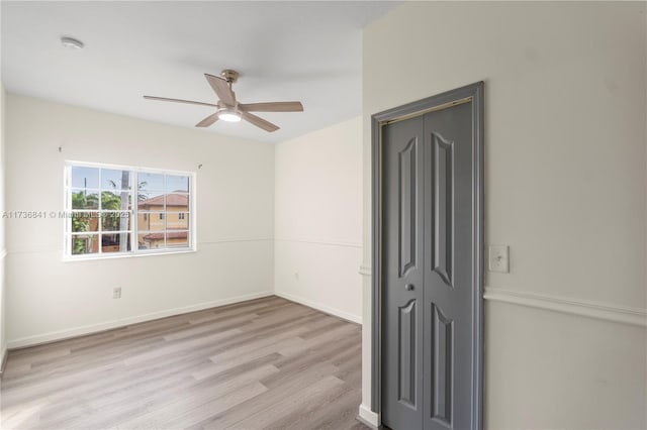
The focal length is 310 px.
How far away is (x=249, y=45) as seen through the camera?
2314mm

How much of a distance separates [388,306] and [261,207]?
12.1ft

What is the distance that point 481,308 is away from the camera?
151cm

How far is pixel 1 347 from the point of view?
114 inches

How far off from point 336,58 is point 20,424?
3.45m

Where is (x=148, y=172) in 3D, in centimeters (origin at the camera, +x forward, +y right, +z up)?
(418, -237, 58)

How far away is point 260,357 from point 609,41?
3.27m

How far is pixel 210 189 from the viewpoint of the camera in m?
4.70

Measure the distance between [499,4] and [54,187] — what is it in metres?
4.37

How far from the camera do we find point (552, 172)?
1.32 meters

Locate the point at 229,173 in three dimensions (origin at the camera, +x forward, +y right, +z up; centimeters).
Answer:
(491, -149, 67)

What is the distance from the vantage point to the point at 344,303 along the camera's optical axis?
13.9ft

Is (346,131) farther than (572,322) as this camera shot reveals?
Yes

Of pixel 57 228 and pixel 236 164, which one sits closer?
pixel 57 228

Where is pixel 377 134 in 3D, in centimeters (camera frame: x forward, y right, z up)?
(205, 36, 53)

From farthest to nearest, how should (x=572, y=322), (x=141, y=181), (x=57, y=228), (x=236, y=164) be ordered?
1. (x=236, y=164)
2. (x=141, y=181)
3. (x=57, y=228)
4. (x=572, y=322)

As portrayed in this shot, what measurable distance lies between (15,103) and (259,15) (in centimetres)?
308

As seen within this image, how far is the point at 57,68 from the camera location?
2635 millimetres

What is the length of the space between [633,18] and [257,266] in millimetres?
4951

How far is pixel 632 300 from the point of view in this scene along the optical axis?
1.13 metres

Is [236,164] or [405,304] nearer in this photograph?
[405,304]

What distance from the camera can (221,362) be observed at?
294cm

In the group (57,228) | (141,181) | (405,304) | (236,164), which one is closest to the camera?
(405,304)
